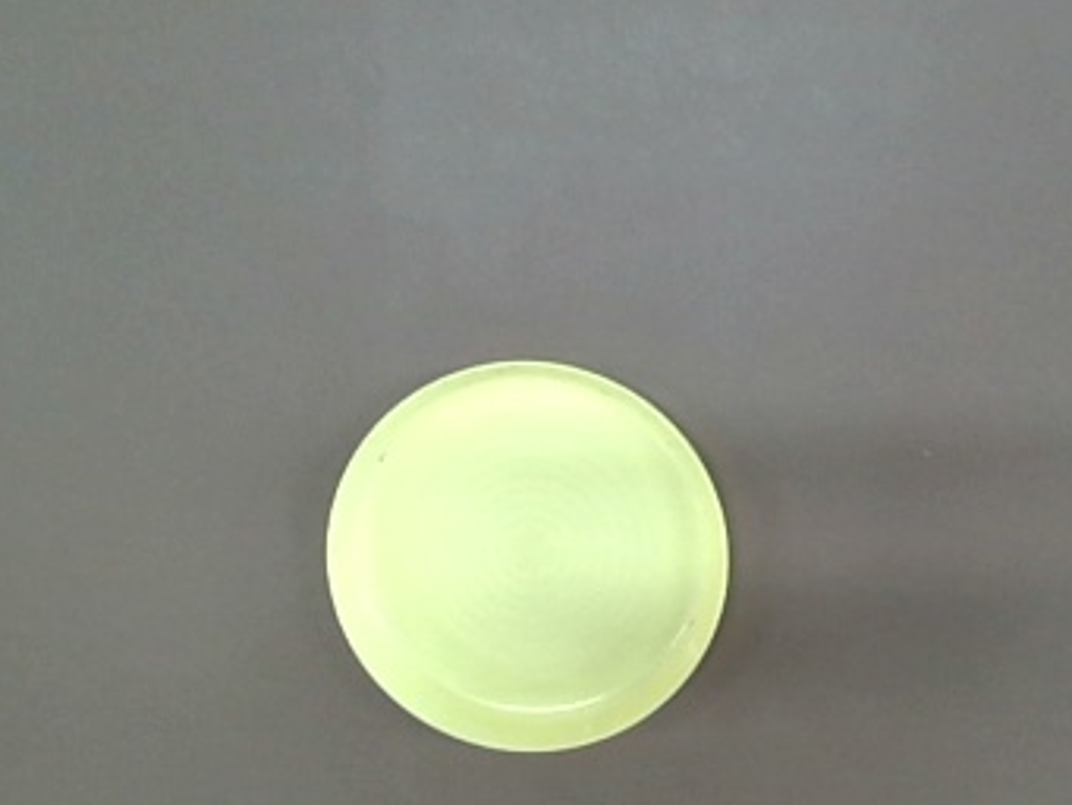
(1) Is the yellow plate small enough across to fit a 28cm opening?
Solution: Yep.
